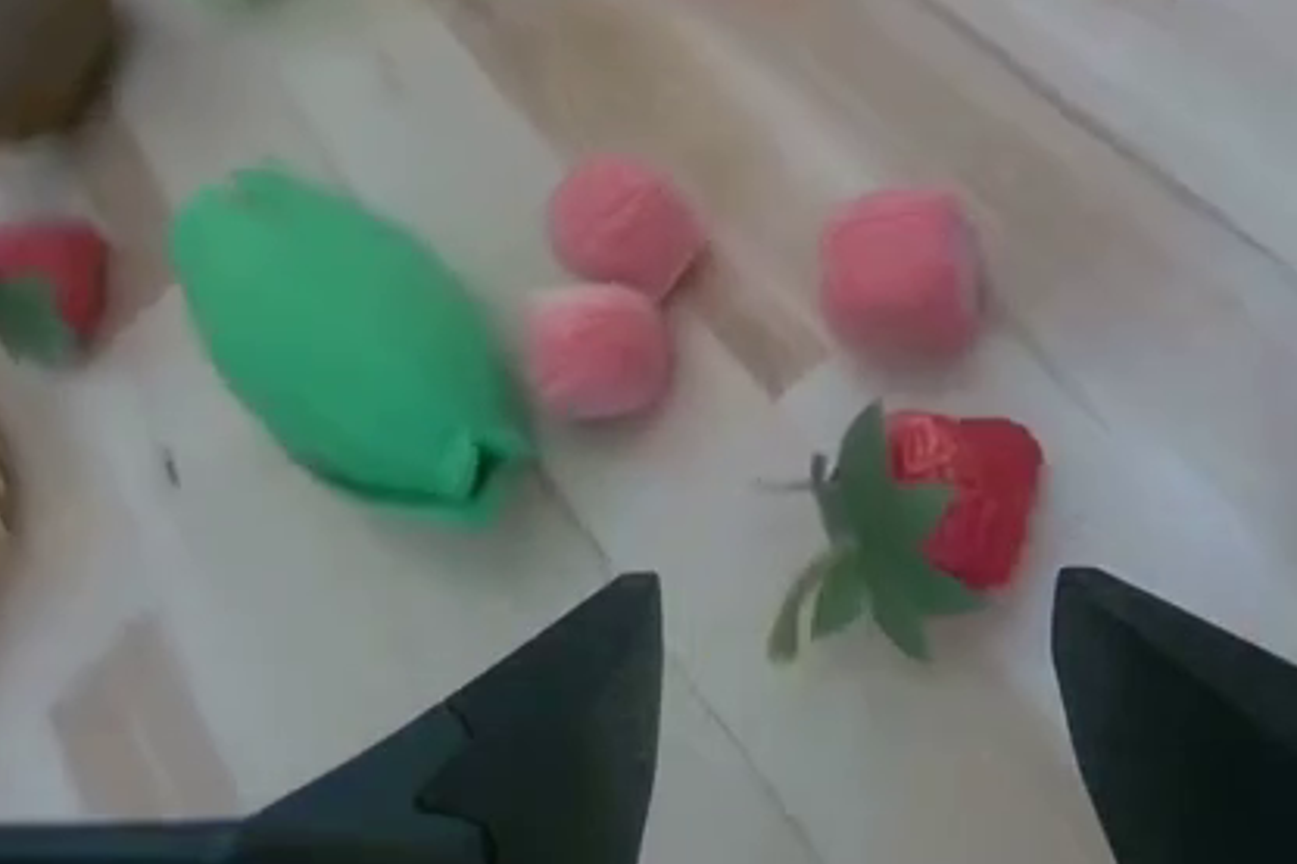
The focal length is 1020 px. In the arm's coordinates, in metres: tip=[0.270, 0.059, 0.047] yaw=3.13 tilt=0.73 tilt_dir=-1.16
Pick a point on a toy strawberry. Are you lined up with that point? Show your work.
Toy strawberry: at (933, 503)
Going straight down, the gripper lands at: (965, 654)
Gap right in the picture ≈ 0.002 m
Gap up in the picture ≈ 0.019 m
Picture right, in the arm's axes = (cos(yaw), sin(yaw)) = (cos(3.13), sin(3.13)) = (-1.000, 0.012)
Picture up, in the arm's axes = (-sin(yaw), cos(yaw)) = (-0.012, -1.000)
Move = gap right × picture right + gap up × picture up = 0.002 × (-1.000, 0.012) + 0.019 × (-0.012, -1.000) = (-0.002, -0.019) m
Target = tip + move = (0.270, 0.059) + (-0.002, -0.019) = (0.268, 0.040) m
Length of the move = √((-0.002)² + (-0.019)²) = 0.019 m
Lined up (within 0.02 m)? 0.019 < 0.02, so yes
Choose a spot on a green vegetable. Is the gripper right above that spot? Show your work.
Green vegetable: at (341, 335)
Going straight down, the gripper lands at: (965, 654)
Gap right in the picture ≈ -0.104 m
Gap up in the picture ≈ 0.057 m
Picture right, in the arm's axes = (cos(yaw), sin(yaw)) = (cos(3.13), sin(3.13)) = (-1.000, 0.012)
Picture up, in the arm's axes = (-sin(yaw), cos(yaw)) = (-0.012, -1.000)
Move = gap right × picture right + gap up × picture up = -0.104 × (-1.000, 0.012) + 0.057 × (-0.012, -1.000) = (0.103, -0.058) m
Target = tip + move = (0.270, 0.059) + (0.103, -0.058) = (0.373, 0.001) m
Length of the move = √(0.103² + (-0.058)²) = 0.118 m
Lined up (within 0.02 m)? 0.118 ≥ 0.02, so no
